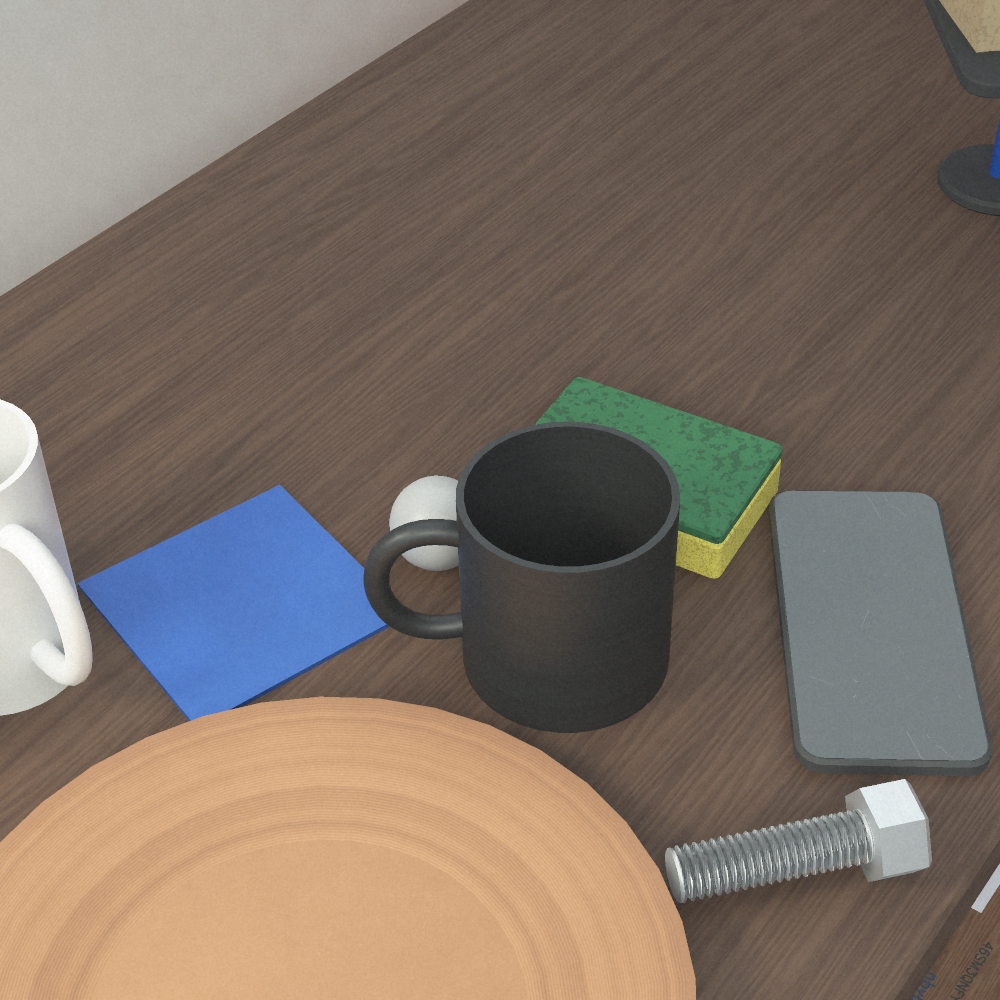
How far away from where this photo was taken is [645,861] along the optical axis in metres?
0.616

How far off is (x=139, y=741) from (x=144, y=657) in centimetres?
6.2

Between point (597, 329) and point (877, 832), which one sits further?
point (597, 329)

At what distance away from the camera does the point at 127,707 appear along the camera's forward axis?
0.699 meters

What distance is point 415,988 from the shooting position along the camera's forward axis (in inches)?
23.60

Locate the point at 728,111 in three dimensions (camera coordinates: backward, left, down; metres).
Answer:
(-1.027, -0.132, -0.224)

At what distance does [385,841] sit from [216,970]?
0.250ft

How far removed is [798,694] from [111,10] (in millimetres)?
629

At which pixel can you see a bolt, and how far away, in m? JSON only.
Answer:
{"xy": [814, 845], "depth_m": 0.617}

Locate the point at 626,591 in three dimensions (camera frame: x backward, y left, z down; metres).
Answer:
(-0.641, -0.046, 0.033)

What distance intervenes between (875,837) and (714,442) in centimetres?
21.2

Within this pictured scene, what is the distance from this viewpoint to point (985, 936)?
153.8 centimetres

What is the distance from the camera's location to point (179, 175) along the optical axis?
1168 millimetres

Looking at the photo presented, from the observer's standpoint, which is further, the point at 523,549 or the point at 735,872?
the point at 523,549

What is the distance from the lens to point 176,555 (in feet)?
2.490

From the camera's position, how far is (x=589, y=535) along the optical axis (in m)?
0.723

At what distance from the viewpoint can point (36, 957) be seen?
0.603 m

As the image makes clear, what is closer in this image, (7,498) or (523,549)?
(7,498)

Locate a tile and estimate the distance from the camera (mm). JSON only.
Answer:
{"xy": [237, 604], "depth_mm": 737}
